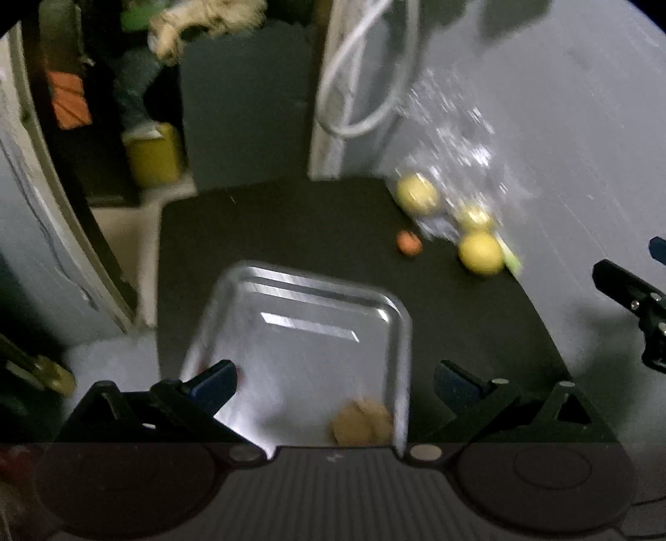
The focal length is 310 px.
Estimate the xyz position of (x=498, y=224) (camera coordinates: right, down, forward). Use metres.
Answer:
(0.236, -0.093, 0.395)

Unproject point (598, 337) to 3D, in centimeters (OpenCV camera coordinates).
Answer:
(33.6, 6.3, 28.2)

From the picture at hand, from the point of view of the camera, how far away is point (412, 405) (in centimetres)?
28.5

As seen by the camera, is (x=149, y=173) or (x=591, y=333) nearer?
(x=591, y=333)

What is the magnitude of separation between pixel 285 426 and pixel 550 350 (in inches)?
14.06

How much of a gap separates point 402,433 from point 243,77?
102.9 cm

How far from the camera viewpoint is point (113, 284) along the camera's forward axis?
85.3cm

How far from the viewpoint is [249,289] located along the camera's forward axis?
1.079 ft

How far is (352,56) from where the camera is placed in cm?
51.4

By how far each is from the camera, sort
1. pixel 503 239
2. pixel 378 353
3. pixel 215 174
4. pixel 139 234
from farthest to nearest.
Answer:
pixel 139 234
pixel 215 174
pixel 503 239
pixel 378 353

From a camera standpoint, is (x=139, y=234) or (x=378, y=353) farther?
(x=139, y=234)

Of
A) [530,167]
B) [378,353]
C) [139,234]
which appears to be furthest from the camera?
[139,234]

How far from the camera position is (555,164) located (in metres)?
0.301

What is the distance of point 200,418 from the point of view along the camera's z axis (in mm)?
75

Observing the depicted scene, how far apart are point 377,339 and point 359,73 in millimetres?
569

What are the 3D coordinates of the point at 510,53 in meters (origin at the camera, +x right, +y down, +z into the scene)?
(0.252, -0.340, 0.292)

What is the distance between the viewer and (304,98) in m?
0.926

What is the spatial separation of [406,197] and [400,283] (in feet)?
0.426

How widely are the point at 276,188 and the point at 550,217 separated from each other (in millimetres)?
392

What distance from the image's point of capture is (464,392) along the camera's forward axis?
0.111 meters

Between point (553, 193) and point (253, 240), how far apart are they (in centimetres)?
39.8

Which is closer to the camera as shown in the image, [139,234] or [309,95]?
[309,95]

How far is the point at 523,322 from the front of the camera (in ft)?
1.195
